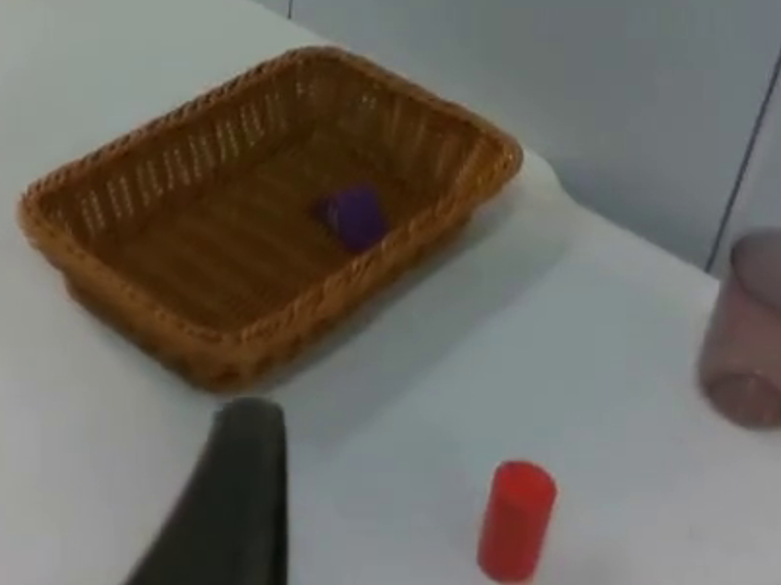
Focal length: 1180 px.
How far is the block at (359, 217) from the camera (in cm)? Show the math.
Physical span ≈ 3.5 cm
Opposite edges: (330, 228), (380, 211)
Span in the image = √((380 − 330)² + (228 − 211)²) = 53 px
Distance = focal length × physical span ÷ span in the image = 1180 × 3.5 ÷ 53 = 77.9 cm
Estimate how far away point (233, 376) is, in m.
0.65
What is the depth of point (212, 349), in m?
0.61
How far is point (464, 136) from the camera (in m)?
0.80
